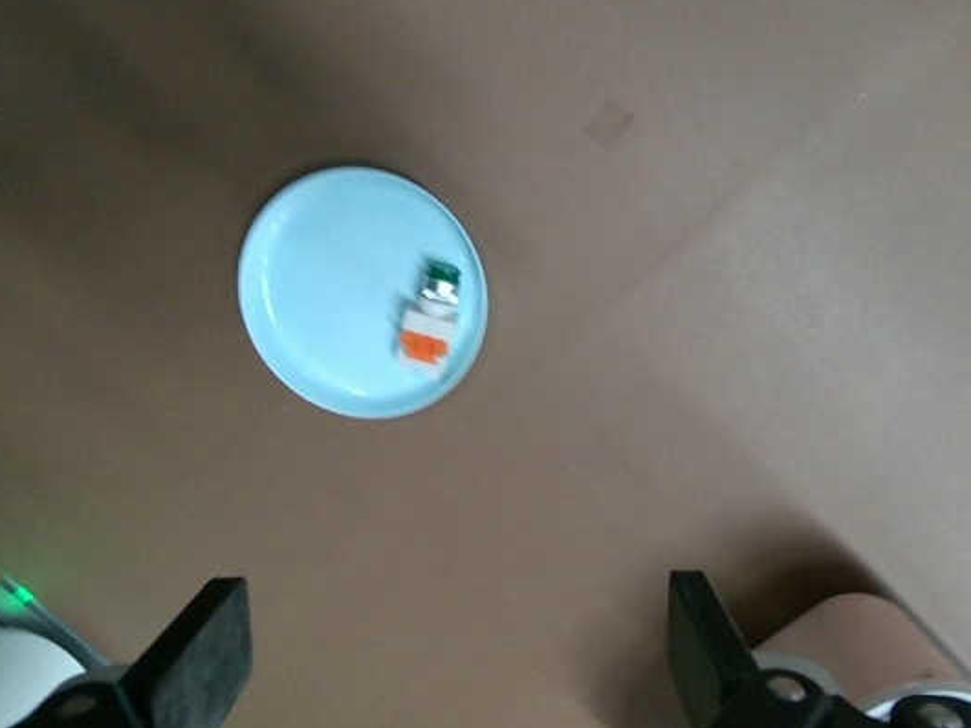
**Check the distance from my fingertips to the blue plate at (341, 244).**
39 centimeters

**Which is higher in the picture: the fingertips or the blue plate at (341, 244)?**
the blue plate at (341, 244)

